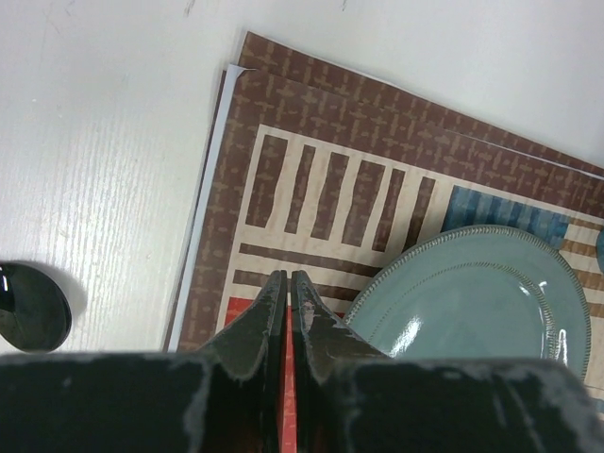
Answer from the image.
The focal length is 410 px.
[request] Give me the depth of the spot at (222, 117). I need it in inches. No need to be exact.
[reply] It's 9in away.
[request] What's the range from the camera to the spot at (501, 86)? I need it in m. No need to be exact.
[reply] I'd estimate 0.28m.
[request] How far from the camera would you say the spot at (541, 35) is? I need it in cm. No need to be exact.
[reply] Looks like 28cm.
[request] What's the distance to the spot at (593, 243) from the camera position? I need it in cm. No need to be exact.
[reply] Looks like 33cm.
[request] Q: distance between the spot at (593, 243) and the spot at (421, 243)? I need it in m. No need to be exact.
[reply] I'd say 0.17m.
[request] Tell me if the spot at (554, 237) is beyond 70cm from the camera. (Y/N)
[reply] N
